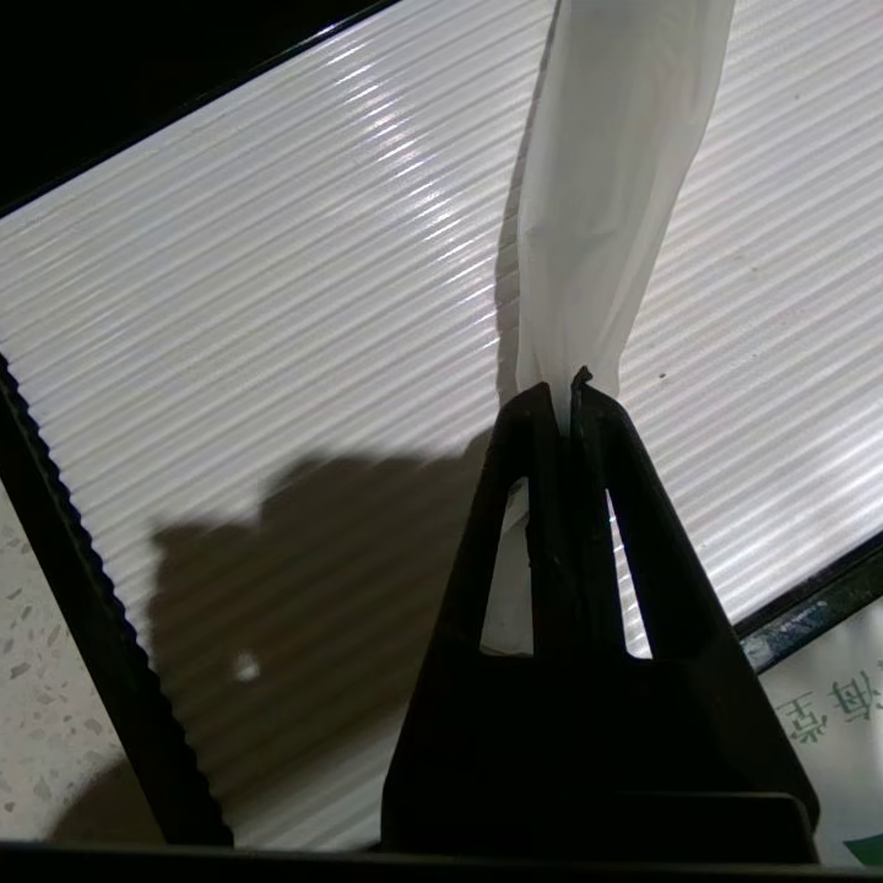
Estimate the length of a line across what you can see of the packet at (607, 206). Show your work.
Physical span ≈ 3.1 cm
Endpoints: (522, 186), (667, 220)
Apparent span = √((667 - 522)² + (220 - 186)²) = 149 px
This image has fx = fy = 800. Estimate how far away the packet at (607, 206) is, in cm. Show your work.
Depth = focal length · physical span / apparent span = 800 · 3.1 / 149 = 16.6 cm
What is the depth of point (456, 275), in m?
0.169
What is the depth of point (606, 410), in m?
0.124
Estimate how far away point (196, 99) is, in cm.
18.4
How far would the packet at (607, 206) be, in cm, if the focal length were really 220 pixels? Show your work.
Depth = focal length · physical span / apparent span = 220 · 3.1 / 149 = 4.6 cm
